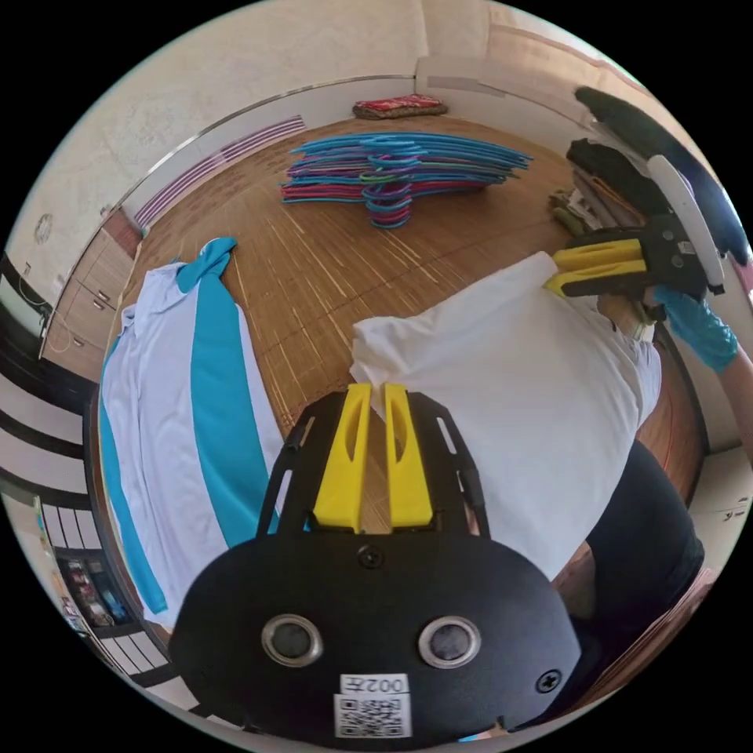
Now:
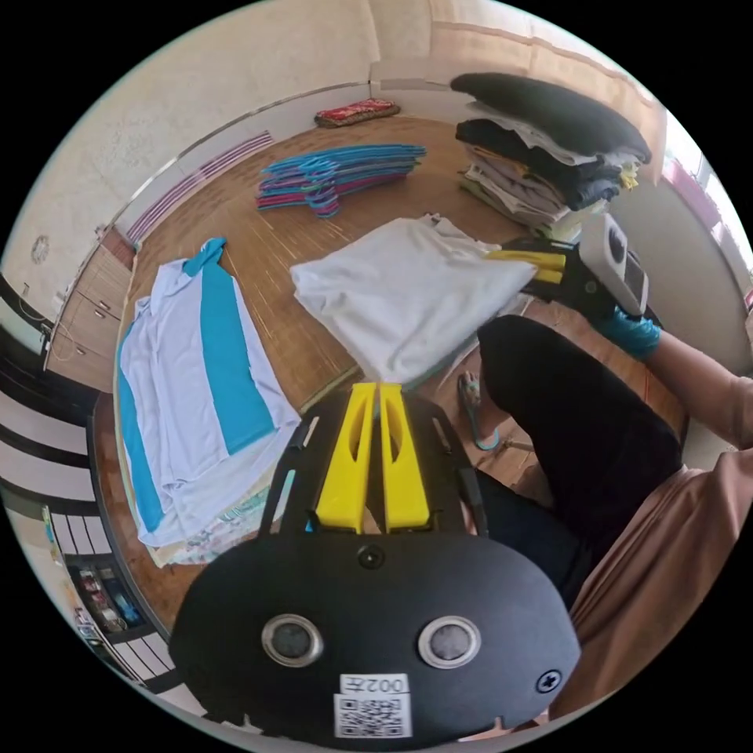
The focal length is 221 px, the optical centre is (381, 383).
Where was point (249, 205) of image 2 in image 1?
[273, 195]
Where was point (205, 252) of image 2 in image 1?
[204, 258]
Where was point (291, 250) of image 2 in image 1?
[333, 275]
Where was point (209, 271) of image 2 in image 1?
[208, 287]
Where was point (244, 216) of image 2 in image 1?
[264, 209]
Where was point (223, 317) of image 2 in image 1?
[224, 381]
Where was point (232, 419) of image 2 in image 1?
hidden
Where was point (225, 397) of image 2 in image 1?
[237, 526]
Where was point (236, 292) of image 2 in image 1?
[244, 339]
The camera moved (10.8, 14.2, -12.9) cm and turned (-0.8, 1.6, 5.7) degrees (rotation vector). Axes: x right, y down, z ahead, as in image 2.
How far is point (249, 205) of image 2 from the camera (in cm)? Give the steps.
Same point in image 1: (273, 195)
Lens distortion: too large to triangulate
Estimated depth ≈ 53.1 cm
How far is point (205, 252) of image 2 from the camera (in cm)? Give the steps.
Same point in image 1: (204, 258)
Lens distortion: too large to triangulate
Estimated depth ≈ 41.0 cm
